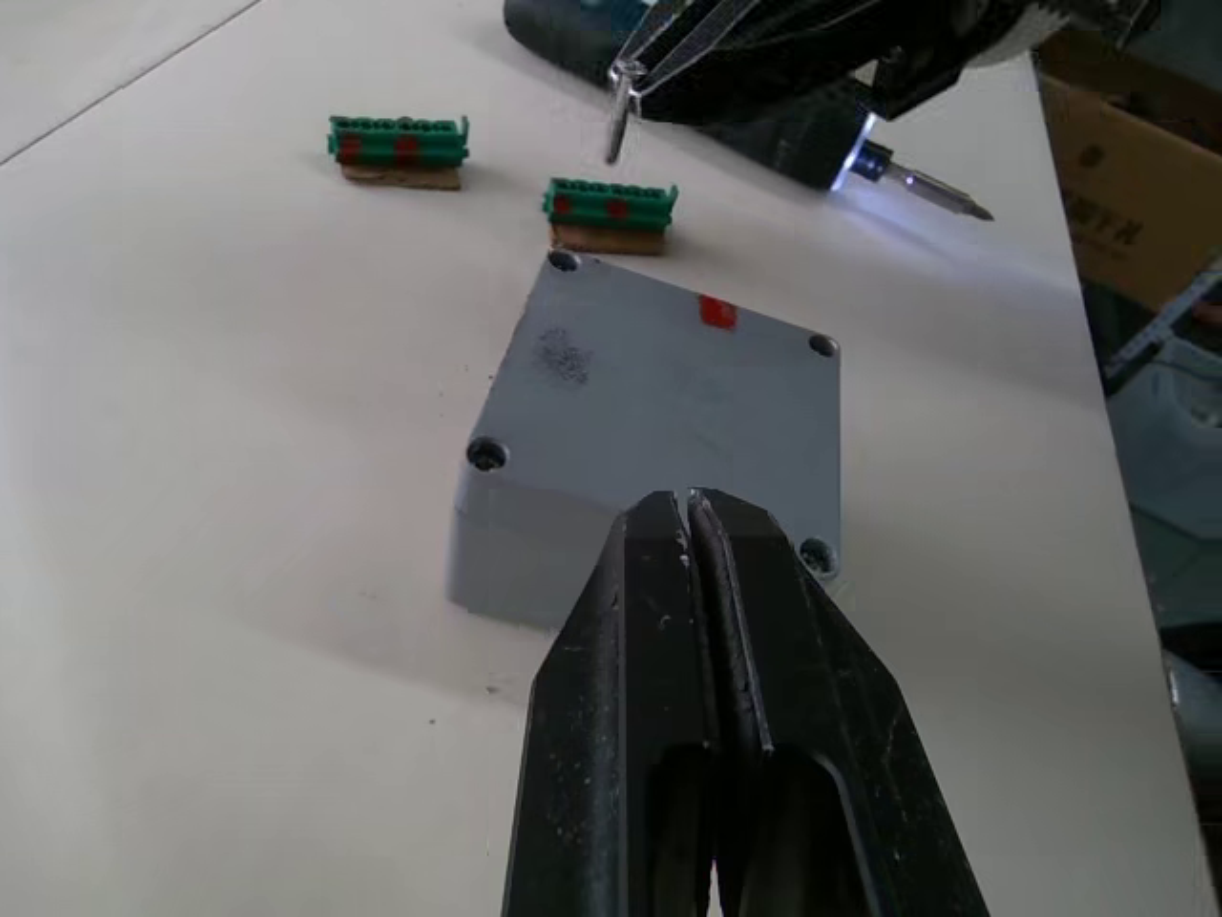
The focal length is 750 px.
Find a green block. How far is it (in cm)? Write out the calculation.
Position in the image: (579, 201)
Edge pixels: (545, 200), (670, 208)
Size in the image = √((670 − 545)² + (208 − 200)²) = 125 px
Actual size ≈ 4.7 cm
Distance from the camera = focal length × actual size / size in the image = 750 × 4.7 / 125 = 28.2 cm
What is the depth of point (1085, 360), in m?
0.315
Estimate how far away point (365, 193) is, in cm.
26.6
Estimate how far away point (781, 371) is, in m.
0.180
